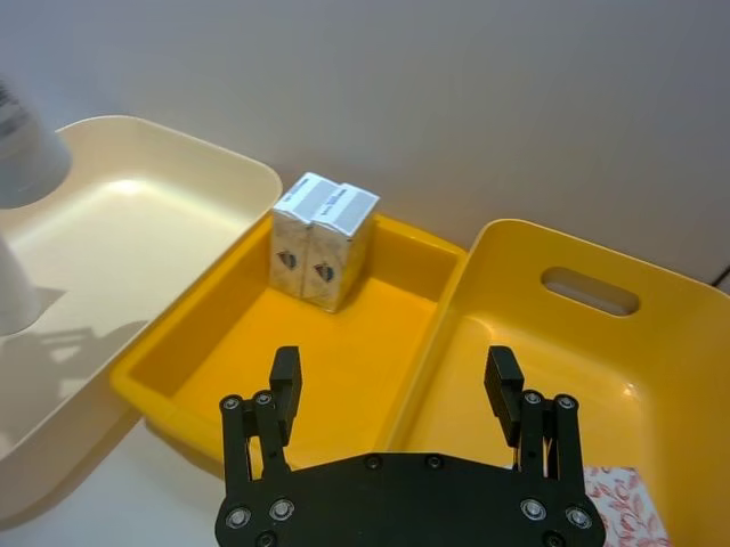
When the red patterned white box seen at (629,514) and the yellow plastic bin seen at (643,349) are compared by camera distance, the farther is the yellow plastic bin.
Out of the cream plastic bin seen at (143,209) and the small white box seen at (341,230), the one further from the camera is the cream plastic bin.
